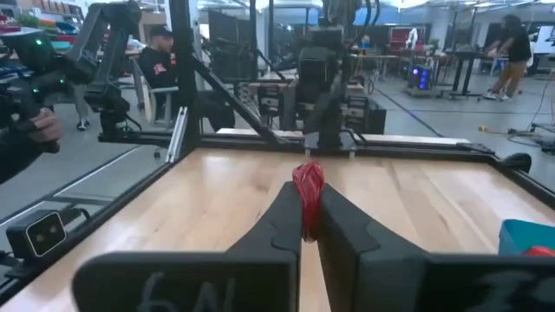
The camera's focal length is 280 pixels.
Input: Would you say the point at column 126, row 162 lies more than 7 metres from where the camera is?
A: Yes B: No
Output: B
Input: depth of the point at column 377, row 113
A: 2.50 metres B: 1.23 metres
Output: A
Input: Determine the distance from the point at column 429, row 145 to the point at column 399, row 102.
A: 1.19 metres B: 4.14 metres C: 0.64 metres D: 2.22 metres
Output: B
